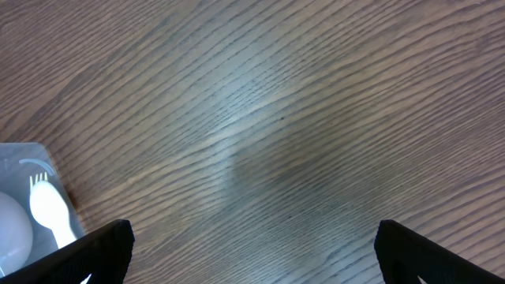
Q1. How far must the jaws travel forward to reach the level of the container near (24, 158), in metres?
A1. 0.163 metres more.

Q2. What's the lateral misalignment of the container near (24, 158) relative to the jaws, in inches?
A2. 9.5 inches to the left.

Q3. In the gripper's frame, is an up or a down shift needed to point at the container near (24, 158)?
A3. Move down.

